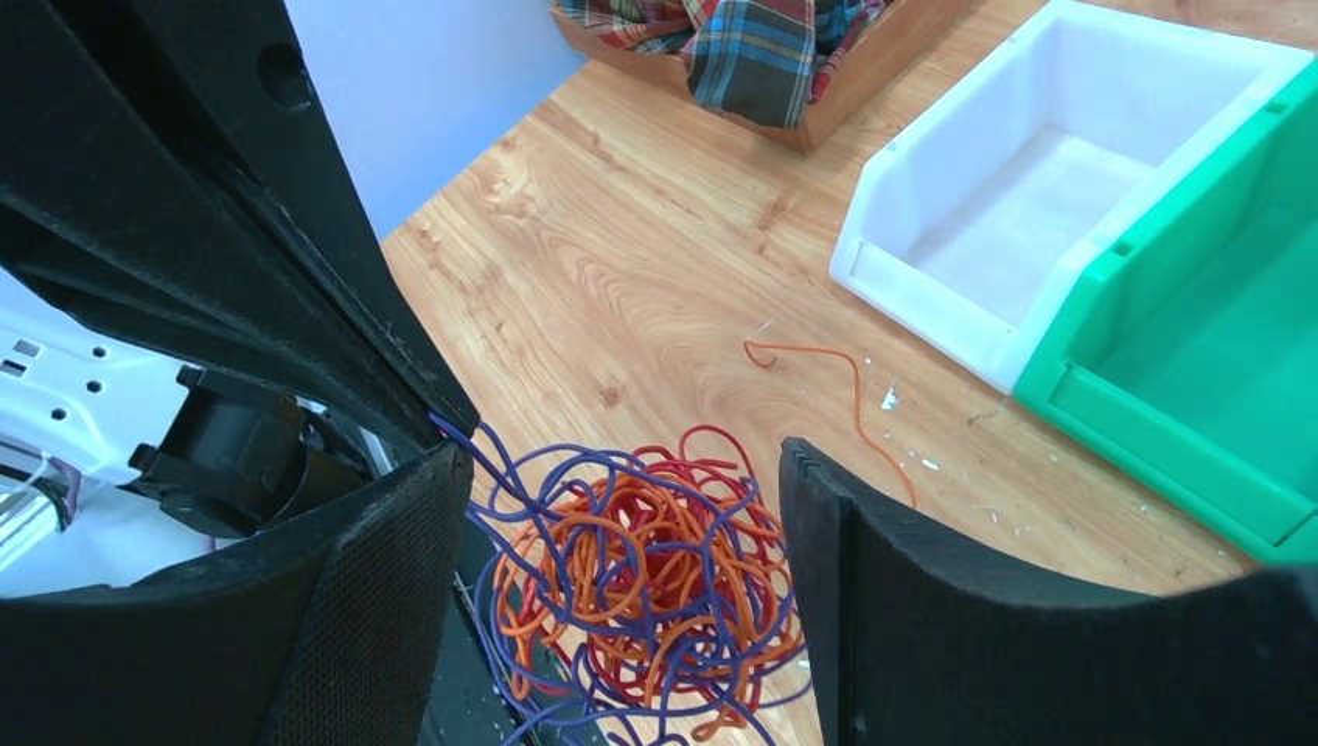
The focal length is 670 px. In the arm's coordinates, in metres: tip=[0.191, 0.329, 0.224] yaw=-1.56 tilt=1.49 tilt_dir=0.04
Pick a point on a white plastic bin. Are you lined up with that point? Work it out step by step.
White plastic bin: at (1018, 177)
Going straight down, the gripper lands at: (813, 656)
Offset right in the image ≈ 0.161 m
Offset up in the image ≈ 0.254 m
Image right, in the arm's axes = (cos(yaw), sin(yaw)) = (cos(-1.56), sin(-1.56)) = (0.011, -1.000)
Image up, in the arm's axes = (-sin(yaw), cos(yaw)) = (1.000, 0.011)
Move = offset right × image right + offset up × image up = 0.161 × (0.011, -1.000) + 0.254 × (1.000, 0.011) = (0.256, -0.158) m
New position = tip + move = (0.191, 0.329) + (0.256, -0.158) = (0.447, 0.171) m
Length of the move = √(0.256² + (-0.158)²) = 0.301 m
Lined up (within 0.02 m)? 0.301 ≥ 0.02, so no
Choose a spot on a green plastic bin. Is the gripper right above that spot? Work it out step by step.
Green plastic bin: at (1169, 376)
Going straight down, the gripper lands at: (813, 656)
Offset right in the image ≈ 0.183 m
Offset up in the image ≈ 0.107 m
Image right, in the arm's axes = (cos(yaw), sin(yaw)) = (cos(-1.56), sin(-1.56)) = (0.011, -1.000)
Image up, in the arm's axes = (-sin(yaw), cos(yaw)) = (1.000, 0.011)
Move = offset right × image right + offset up × image up = 0.183 × (0.011, -1.000) + 0.107 × (1.000, 0.011) = (0.109, -0.182) m
New position = tip + move = (0.191, 0.329) + (0.109, -0.182) = (0.300, 0.147) m
Length of the move = √(0.109² + (-0.182)²) = 0.212 m
Lined up (within 0.02 m)? 0.212 ≥ 0.02, so no
